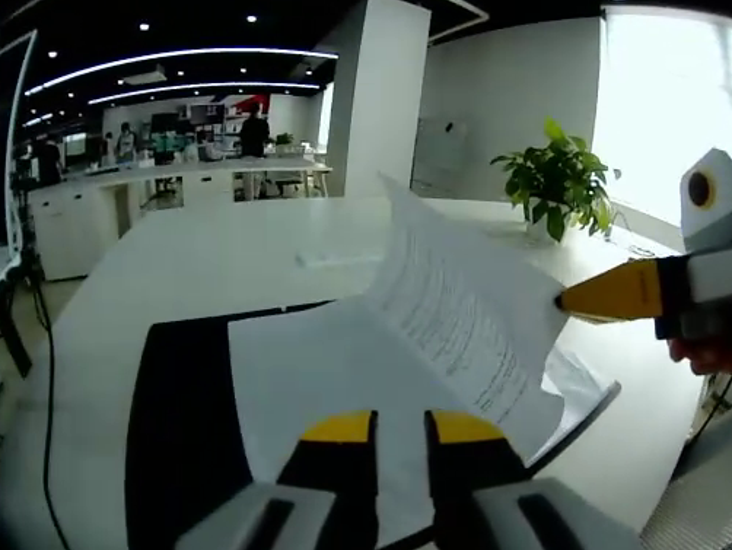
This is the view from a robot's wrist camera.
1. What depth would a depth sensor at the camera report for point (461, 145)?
Roughly 3.03 m.
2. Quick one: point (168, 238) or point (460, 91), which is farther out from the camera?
Point (460, 91).
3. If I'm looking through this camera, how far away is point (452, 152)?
Roughly 3.14 m.
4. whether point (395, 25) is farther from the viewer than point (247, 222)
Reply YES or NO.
YES.
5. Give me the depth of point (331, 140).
Roughly 2.98 m.
